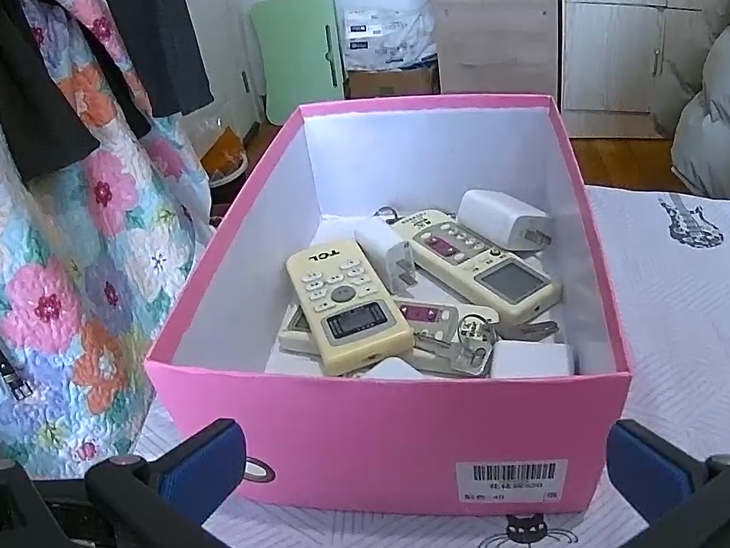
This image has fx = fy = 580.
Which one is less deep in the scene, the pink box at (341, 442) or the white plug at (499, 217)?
The pink box.

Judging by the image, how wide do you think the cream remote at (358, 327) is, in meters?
0.054 meters.

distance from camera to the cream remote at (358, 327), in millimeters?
344 millimeters.

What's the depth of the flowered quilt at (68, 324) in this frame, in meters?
0.792 meters.

